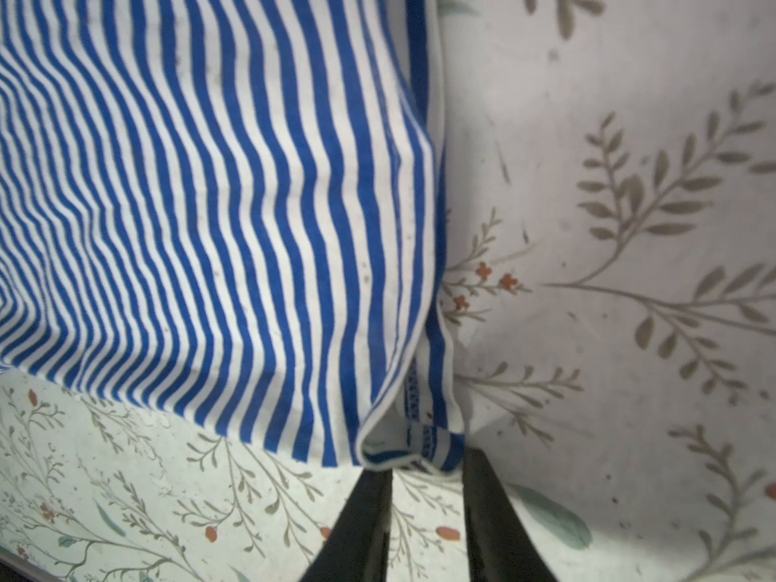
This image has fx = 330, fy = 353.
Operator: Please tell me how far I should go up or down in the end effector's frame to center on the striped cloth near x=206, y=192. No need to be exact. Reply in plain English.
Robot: Just 7 centimeters up.
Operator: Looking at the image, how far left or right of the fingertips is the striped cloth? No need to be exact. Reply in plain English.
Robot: Best guess: 7 centimeters left.
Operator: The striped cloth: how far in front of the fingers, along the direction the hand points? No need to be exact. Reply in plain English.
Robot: The striped cloth is 4 centimeters ahead.
